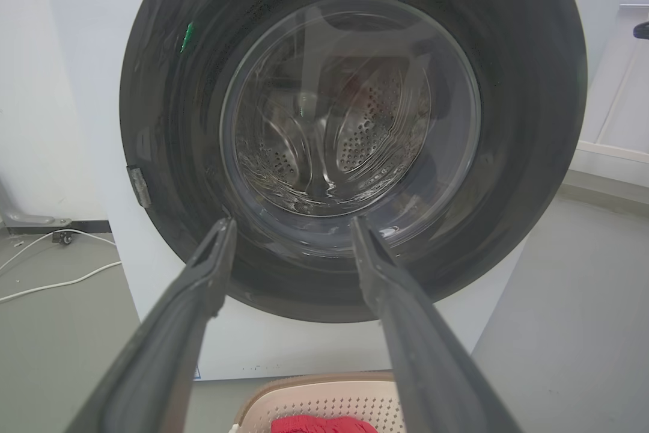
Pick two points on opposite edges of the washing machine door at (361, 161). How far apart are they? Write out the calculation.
Real size ≈ 49.2 cm
Opposite edges: (127, 161), (570, 161)
Size in pixels = 570 - 127 = 443 px
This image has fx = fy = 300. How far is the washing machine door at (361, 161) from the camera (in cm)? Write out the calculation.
Depth = focal length * real size / size in pixels = 300 * 49.2 / 443 = 33.3 cm
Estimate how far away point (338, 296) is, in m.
0.42
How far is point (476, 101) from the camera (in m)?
0.32
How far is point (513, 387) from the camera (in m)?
0.58
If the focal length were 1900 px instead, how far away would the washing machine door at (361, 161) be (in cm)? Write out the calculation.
Depth = focal length * real size / size in pixels = 1900 * 49.2 / 443 = 211.0 cm
